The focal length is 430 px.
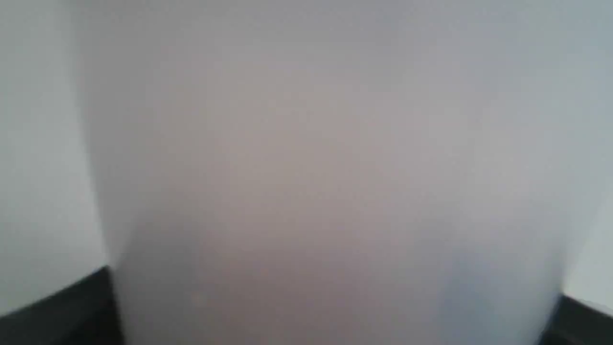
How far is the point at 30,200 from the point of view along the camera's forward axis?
0.740 feet

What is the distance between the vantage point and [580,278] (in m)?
0.210

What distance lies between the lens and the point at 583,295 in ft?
0.657

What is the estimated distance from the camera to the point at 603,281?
210 mm

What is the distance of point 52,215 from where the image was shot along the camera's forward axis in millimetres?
218

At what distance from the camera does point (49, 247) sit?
0.662ft

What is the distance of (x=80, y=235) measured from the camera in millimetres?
210

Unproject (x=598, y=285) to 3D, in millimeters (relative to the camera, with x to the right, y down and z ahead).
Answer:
(141, 59, 208)

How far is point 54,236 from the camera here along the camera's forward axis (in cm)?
20.7

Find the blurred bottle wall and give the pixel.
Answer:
[325, 167]
